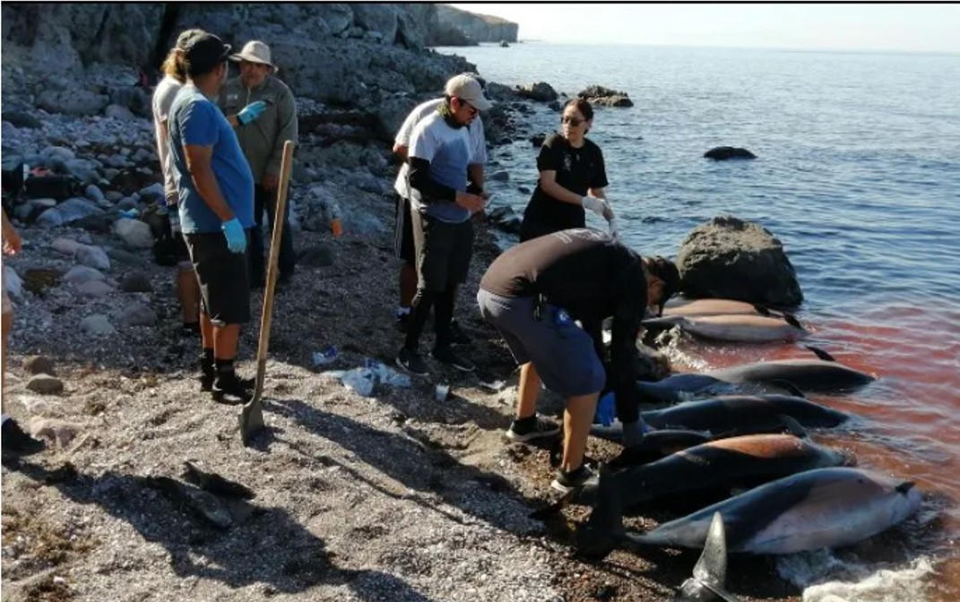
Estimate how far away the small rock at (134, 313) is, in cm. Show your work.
Edges: (117, 316), (156, 316)
True size ~ 32.6 cm
Apparent size = 156 - 117 = 39 px
Focal length ~ 870 px
Distance from the camera = focal length * true size / apparent size = 870 * 32.6 / 39 = 727.2 cm
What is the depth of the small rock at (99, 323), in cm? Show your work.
Edges: (79, 325), (113, 325)
True size ~ 26.9 cm
Apparent size = 113 - 79 = 34 px
Distance from the camera = focal length * true size / apparent size = 870 * 26.9 / 34 = 688.3 cm
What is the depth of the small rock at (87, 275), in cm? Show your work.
Edges: (63, 278), (104, 274)
True size ~ 37.1 cm
Apparent size = sqrt((104 - 63)**2 + (278 - 274)**2) = 41 px
Distance from the camera = focal length * true size / apparent size = 870 * 37.1 / 41 = 787.2 cm
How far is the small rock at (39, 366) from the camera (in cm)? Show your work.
Edges: (23, 365), (54, 366)
True size ~ 22.2 cm
Apparent size = sqrt((54 - 23)**2 + (366 - 365)**2) = 31 px
Distance from the camera = focal length * true size / apparent size = 870 * 22.2 / 31 = 623.0 cm
